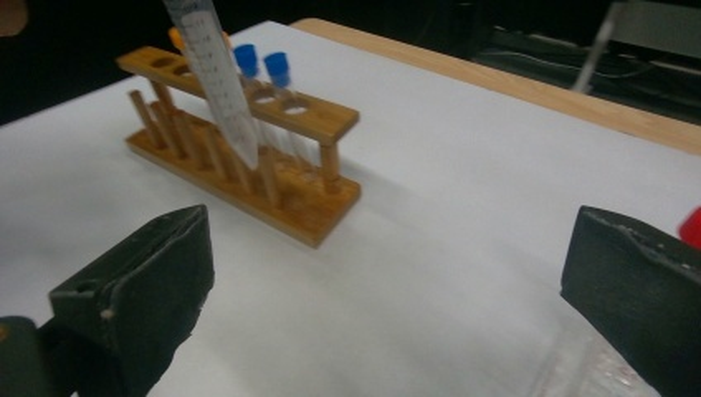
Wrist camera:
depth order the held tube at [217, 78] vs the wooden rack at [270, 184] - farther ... The wooden rack
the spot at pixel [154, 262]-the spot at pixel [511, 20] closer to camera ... The spot at pixel [154, 262]
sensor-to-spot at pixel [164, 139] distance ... 34.4 cm
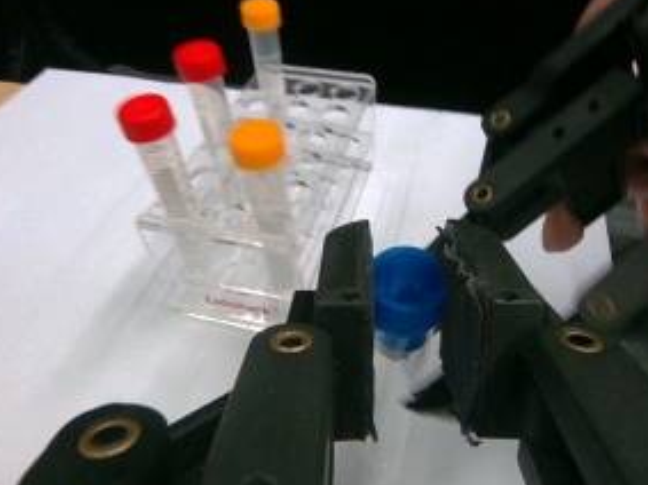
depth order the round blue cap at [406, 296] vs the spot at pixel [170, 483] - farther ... The round blue cap at [406, 296]
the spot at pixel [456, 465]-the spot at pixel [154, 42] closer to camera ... The spot at pixel [456, 465]
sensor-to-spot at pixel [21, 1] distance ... 122.2 cm
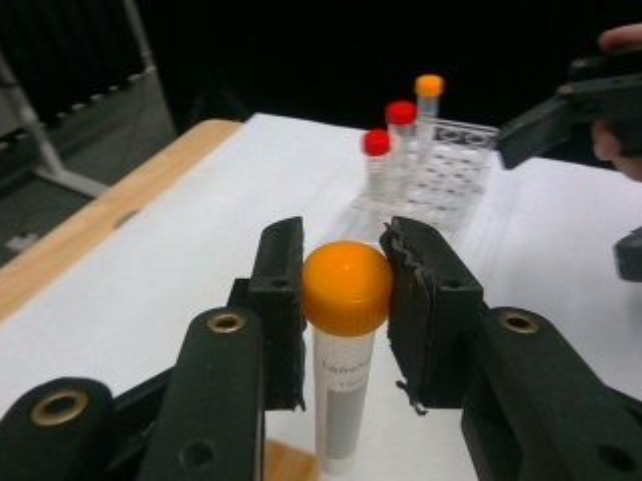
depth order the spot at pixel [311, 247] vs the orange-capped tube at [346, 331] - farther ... The spot at pixel [311, 247]
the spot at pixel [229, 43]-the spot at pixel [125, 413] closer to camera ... The spot at pixel [125, 413]
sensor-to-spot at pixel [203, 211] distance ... 46.7 cm
